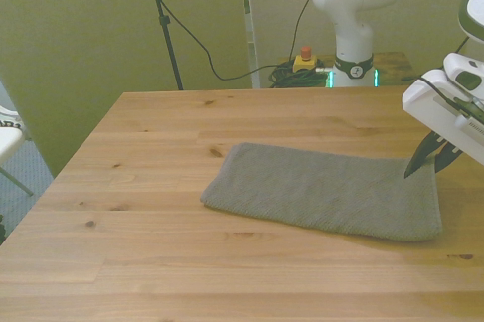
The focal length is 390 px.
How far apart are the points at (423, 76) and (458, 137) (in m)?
0.106
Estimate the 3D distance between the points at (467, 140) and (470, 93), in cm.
8.3
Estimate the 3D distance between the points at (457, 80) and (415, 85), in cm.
6.0
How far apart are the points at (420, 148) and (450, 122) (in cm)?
6.7
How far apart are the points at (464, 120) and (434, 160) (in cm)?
8.6
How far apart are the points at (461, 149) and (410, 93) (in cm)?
12.3
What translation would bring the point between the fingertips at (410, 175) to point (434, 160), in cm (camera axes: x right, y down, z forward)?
2.9, -2.8, -2.9
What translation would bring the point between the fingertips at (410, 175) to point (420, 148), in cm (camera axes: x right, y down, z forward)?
0.7, -4.7, -3.1
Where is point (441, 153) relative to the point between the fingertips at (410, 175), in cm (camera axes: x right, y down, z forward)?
3.8, -4.0, -3.6
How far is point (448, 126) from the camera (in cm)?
57.8
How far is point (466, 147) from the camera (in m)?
0.587
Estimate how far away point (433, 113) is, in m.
0.574
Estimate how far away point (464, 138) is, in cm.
58.1
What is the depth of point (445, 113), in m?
0.571
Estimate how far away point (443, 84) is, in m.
0.544
